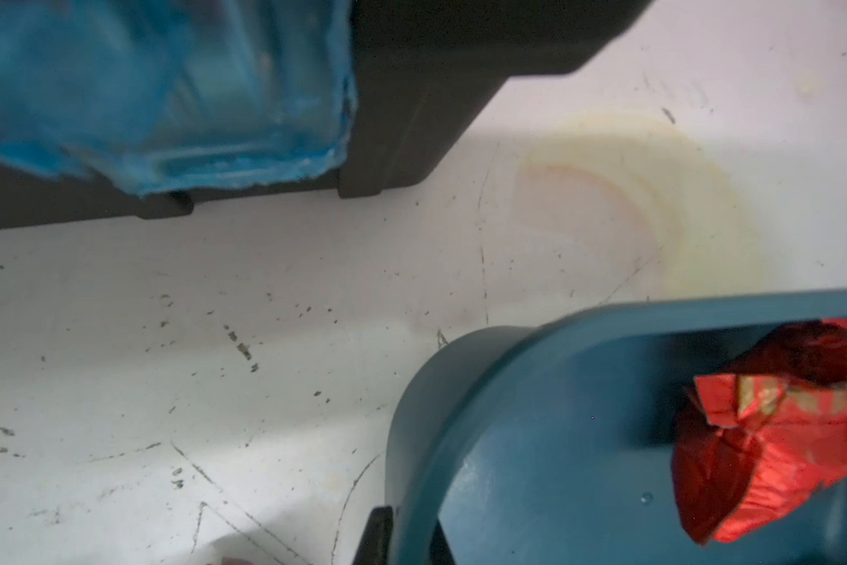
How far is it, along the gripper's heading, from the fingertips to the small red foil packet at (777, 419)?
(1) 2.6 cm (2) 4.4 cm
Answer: (1)
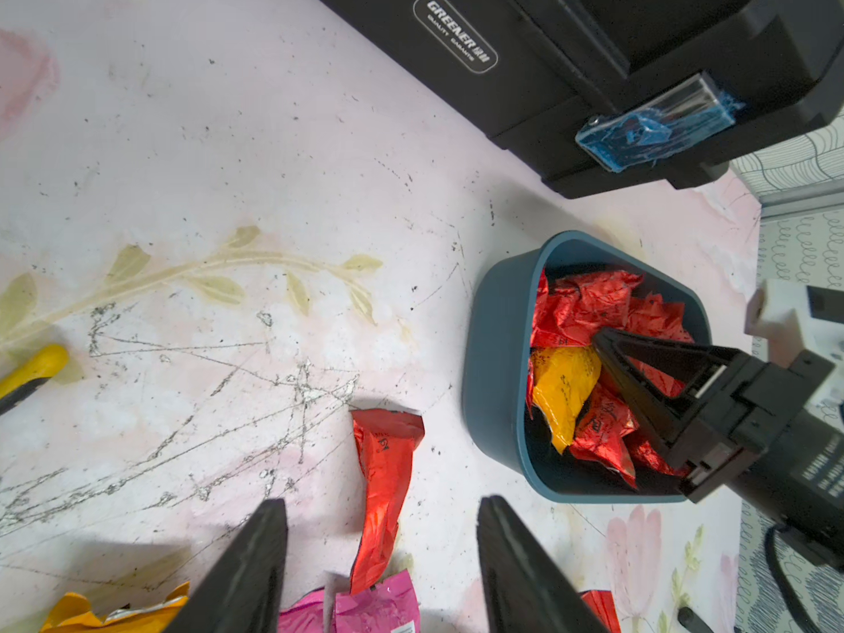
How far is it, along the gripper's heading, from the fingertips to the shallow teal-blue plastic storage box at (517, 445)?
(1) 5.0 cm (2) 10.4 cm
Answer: (2)
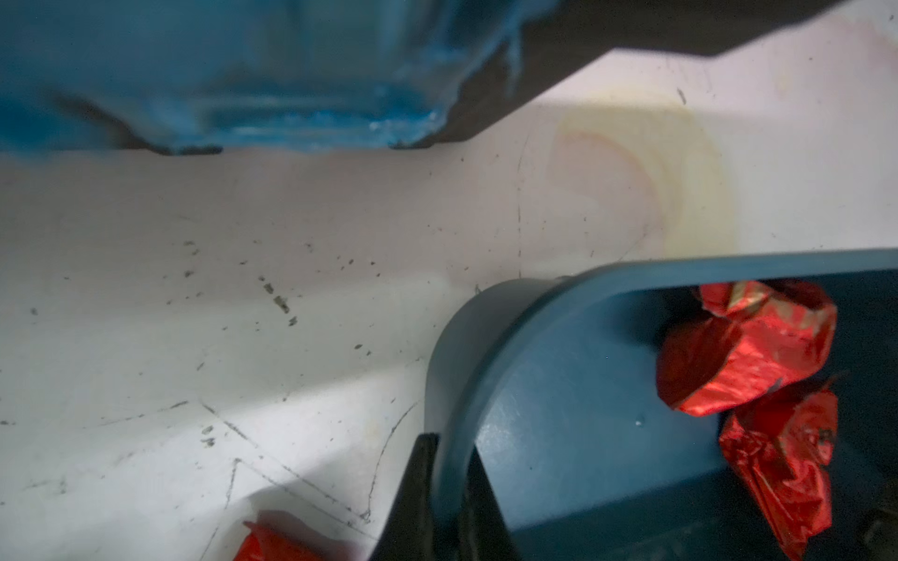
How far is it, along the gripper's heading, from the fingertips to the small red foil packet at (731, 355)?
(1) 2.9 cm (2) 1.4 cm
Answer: (1)
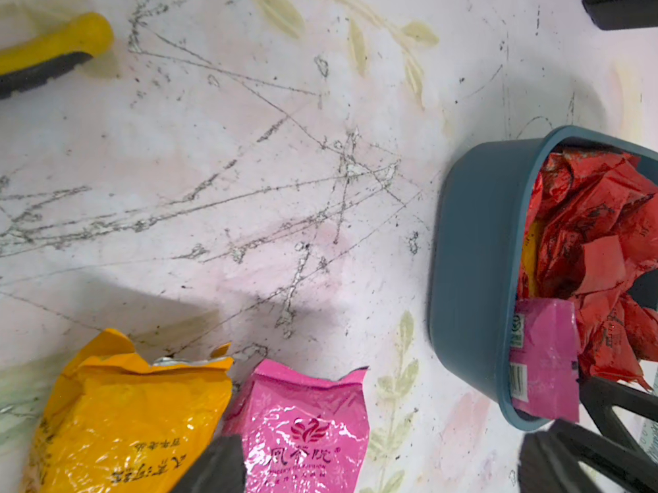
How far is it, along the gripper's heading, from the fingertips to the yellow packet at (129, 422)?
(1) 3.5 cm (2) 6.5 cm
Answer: (1)
